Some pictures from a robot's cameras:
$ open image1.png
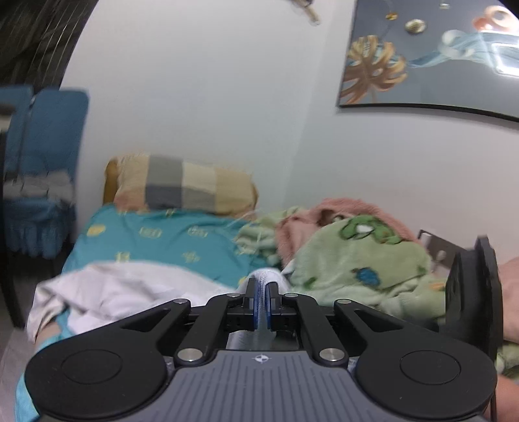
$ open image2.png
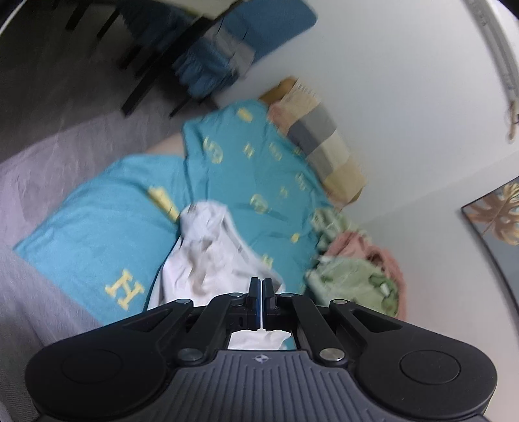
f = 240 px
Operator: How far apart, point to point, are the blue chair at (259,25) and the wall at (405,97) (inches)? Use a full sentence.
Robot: From the blue chair at (259,25) to the wall at (405,97) it is 37.6 inches.
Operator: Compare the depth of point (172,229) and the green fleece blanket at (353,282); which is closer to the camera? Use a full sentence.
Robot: Point (172,229) and the green fleece blanket at (353,282) differ in depth, and the closer of them is point (172,229).
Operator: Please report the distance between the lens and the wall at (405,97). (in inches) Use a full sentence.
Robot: The wall at (405,97) appears at a camera distance of 44.2 inches.
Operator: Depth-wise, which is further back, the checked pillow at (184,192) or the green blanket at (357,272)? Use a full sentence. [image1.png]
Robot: Given the checked pillow at (184,192) and the green blanket at (357,272), the farther one from the lens is the checked pillow.
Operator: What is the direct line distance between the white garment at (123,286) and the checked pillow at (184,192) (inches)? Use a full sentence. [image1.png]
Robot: The estimated distance from the checked pillow at (184,192) to the white garment at (123,286) is 29.9 inches.
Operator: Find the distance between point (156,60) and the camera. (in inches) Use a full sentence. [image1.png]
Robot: The image puts point (156,60) at a depth of 39.7 inches.
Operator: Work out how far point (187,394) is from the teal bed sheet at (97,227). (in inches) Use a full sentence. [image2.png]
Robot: From point (187,394) to the teal bed sheet at (97,227) it is 13.3 inches.
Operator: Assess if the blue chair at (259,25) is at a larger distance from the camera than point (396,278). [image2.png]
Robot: Yes
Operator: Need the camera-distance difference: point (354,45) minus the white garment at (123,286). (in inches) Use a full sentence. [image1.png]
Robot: The distance from the camera to point (354,45) exceeds that to the white garment at (123,286) by 29.5 inches.
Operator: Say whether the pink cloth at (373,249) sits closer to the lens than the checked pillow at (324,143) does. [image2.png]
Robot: Yes
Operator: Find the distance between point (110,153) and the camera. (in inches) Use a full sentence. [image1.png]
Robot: The camera depth at point (110,153) is 42.0 inches.
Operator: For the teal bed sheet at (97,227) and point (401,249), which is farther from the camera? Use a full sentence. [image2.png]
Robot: Of the teal bed sheet at (97,227) and point (401,249), the camera is farther from point (401,249).
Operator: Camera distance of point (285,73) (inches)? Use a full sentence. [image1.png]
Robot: Relative to the camera, point (285,73) sits at a depth of 53.2 inches.
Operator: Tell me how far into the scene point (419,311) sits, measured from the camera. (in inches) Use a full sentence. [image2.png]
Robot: From where the picture was taken, point (419,311) is about 36.3 inches away.
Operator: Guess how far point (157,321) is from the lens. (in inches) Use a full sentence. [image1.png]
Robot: Looking through the camera, point (157,321) is about 3.2 inches away.
